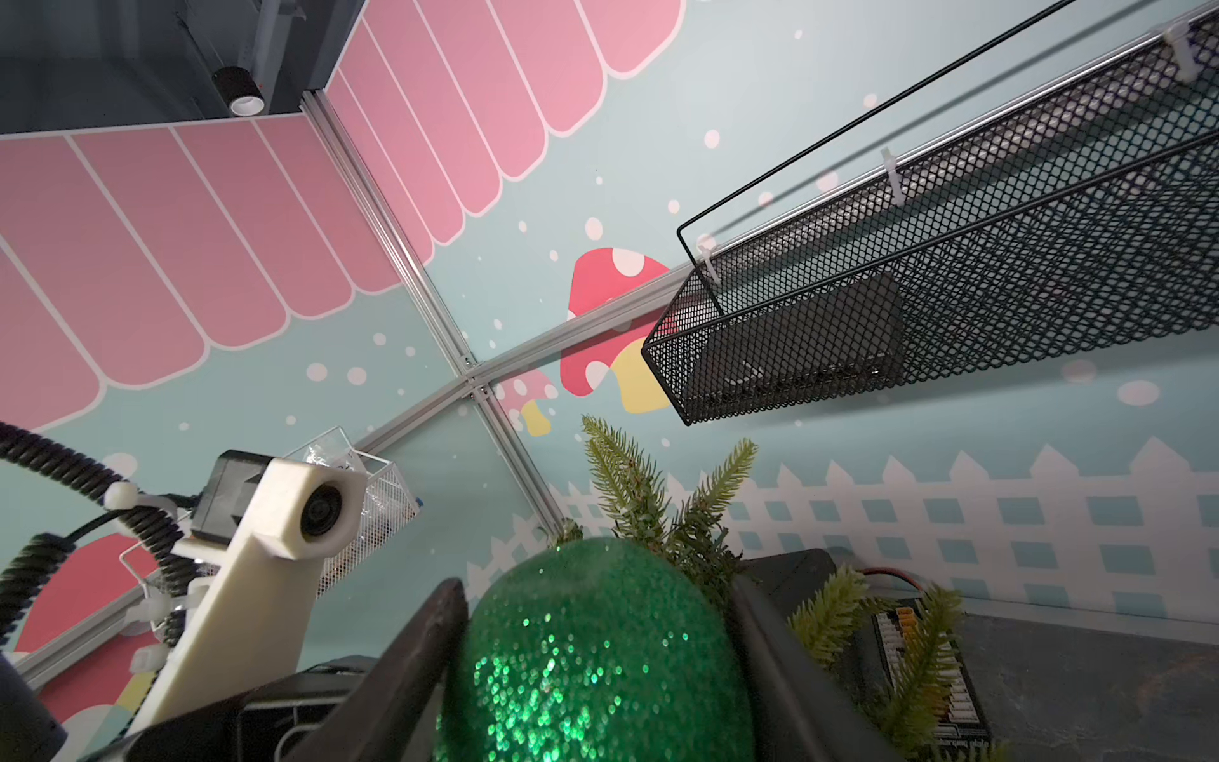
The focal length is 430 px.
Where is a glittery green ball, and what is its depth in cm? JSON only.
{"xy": [594, 668], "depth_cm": 6.9}
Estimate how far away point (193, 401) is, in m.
0.561
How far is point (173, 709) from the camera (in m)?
0.128
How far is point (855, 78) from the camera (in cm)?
35.4
